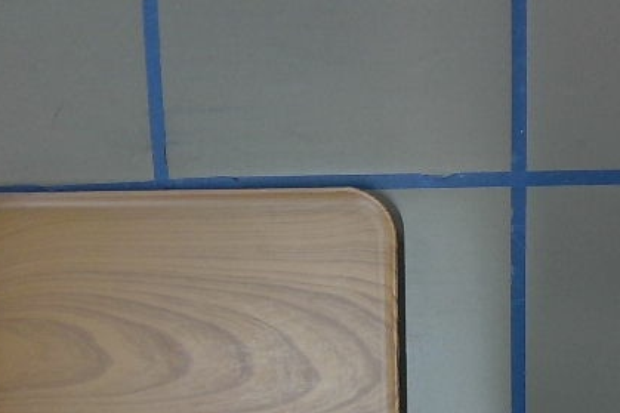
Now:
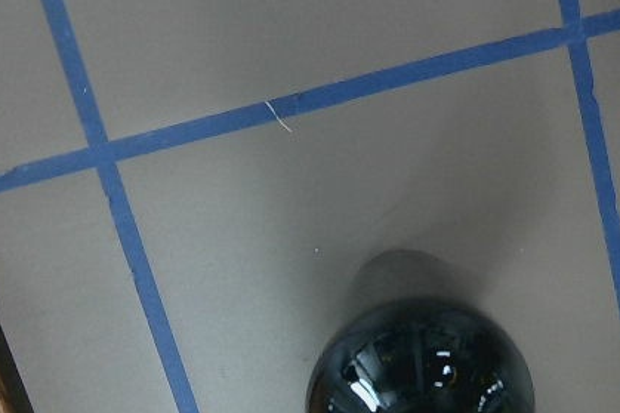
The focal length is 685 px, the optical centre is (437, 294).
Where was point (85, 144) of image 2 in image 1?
[509, 169]
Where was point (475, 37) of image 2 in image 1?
out of view
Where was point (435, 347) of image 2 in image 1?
moved
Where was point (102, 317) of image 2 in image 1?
[479, 296]
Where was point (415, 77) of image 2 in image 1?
out of view
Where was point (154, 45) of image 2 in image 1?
[581, 111]
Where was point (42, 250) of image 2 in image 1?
[453, 237]
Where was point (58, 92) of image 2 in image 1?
[503, 129]
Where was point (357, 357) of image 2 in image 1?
moved
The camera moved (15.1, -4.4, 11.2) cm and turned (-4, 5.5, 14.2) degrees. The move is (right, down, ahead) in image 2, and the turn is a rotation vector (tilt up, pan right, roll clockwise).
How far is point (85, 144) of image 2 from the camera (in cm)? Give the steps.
Same point in image 1: (509, 169)
Lens distortion: small
With the camera's turn undone = (509, 169) rotated by (4, -5.5, -14.2) degrees = (405, 114)
Shift in x = 405 − 85 = 320 px
Pixels from centre = 405 − 437 = -32 px
Depth = (focal length × move right − pixels from centre × move ahead) / shift = (685 × 15.1 − (-32) × 11.2) / 320 = (10343.5 − (-358.4)) / 320 = 10701.9 / 320 = 33.4 cm
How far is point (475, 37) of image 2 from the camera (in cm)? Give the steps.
Same point in image 1: out of view, so can't triangulate
Estimated depth ≈ 33.6 cm
